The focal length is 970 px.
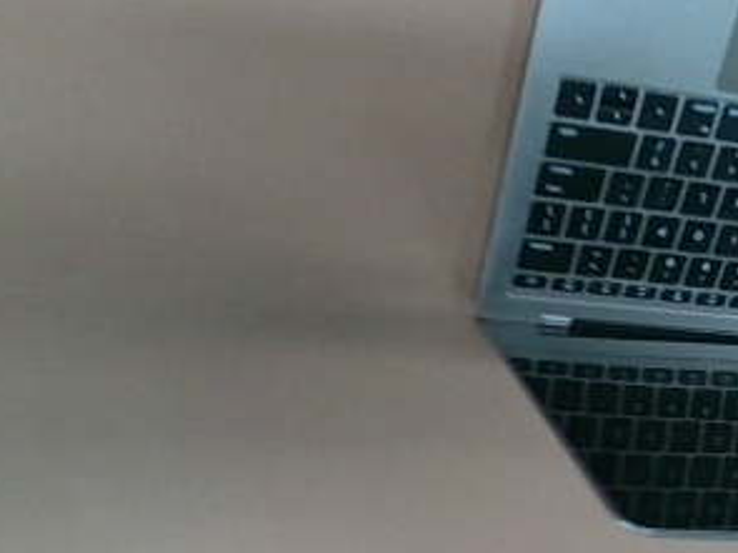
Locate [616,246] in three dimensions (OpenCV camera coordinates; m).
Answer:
(0.118, -0.014, 0.457)

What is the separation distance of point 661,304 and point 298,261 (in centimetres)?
17.9

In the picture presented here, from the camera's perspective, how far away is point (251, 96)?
41.5 cm

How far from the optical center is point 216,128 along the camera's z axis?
0.419 m

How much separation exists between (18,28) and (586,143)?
0.775 ft

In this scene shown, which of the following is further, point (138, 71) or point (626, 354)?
point (626, 354)

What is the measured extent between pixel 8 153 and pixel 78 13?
0.066 m

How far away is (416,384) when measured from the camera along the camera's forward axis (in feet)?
1.591

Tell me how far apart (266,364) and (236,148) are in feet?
0.351

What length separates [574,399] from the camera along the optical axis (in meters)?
0.375

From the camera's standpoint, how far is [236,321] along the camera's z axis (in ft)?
1.506

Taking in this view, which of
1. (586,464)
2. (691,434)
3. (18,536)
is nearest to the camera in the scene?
(586,464)

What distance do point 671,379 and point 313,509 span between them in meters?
0.204

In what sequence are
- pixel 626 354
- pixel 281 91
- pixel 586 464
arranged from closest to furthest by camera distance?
1. pixel 586 464
2. pixel 281 91
3. pixel 626 354

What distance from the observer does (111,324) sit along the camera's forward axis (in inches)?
17.86

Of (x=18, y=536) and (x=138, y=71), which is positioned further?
(x=18, y=536)

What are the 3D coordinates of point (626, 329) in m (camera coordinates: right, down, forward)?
(0.130, 0.027, 0.479)

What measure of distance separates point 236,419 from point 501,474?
146 millimetres

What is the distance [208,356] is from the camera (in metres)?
0.466

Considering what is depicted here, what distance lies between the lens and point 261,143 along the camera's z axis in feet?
1.389

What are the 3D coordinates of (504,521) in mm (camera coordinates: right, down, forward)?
(76, 138, 531)

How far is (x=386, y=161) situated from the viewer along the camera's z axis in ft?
1.418

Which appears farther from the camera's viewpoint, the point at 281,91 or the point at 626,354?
the point at 626,354
